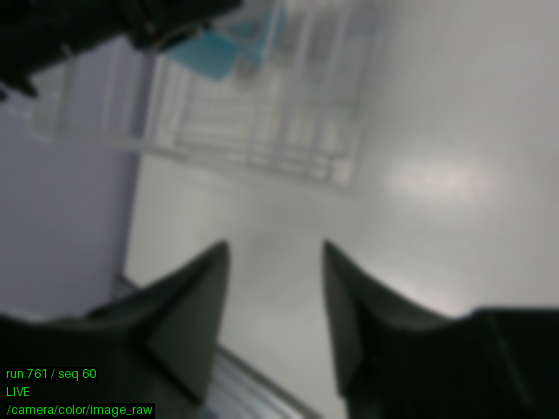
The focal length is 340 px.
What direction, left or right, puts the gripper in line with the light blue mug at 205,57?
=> Left.
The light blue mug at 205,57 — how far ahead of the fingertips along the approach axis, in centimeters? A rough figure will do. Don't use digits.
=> Thirty-nine centimetres.
